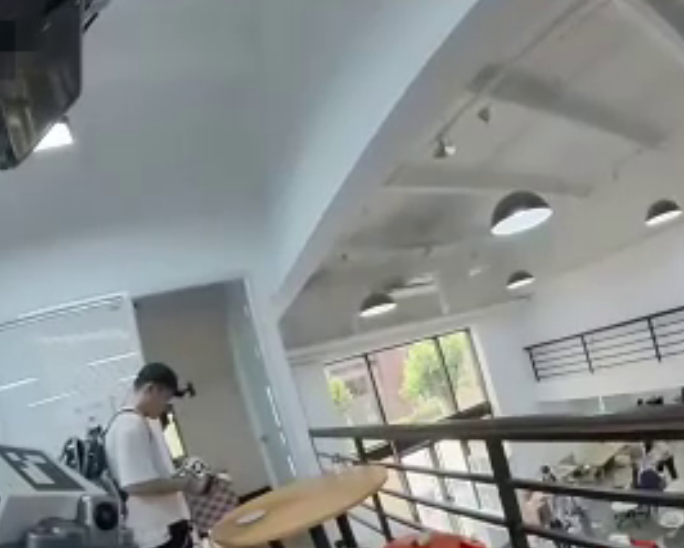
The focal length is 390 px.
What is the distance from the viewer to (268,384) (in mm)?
2548

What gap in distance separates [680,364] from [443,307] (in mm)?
3275

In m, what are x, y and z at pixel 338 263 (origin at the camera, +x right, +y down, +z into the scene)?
(-0.051, -0.131, 4.966)

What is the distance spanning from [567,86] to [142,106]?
3.187 metres

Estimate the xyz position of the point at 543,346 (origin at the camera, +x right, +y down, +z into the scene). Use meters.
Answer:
(3.188, 1.055, 5.548)

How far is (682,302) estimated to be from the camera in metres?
3.700

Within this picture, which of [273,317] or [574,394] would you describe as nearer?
[273,317]

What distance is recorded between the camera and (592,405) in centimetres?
488.6

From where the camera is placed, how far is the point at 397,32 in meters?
1.126

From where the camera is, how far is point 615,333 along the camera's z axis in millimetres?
4472

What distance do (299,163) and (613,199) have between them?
4562 millimetres

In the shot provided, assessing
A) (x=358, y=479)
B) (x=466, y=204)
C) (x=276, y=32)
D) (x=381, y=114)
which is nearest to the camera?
(x=381, y=114)

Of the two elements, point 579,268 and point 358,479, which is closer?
point 358,479

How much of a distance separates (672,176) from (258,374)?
5100 mm

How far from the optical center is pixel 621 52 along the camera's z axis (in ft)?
8.584

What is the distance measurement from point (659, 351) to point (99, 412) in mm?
5828

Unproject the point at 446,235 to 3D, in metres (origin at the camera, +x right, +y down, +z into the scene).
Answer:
(1.356, -0.543, 5.118)

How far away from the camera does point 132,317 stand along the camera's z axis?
2370 millimetres

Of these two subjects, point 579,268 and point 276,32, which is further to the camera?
point 579,268

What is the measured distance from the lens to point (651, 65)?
272.0 cm

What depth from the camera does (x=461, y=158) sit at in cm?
361.3

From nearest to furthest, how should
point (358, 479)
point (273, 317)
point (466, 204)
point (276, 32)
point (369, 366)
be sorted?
point (358, 479) → point (276, 32) → point (273, 317) → point (466, 204) → point (369, 366)

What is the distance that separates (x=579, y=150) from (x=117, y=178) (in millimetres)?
4202
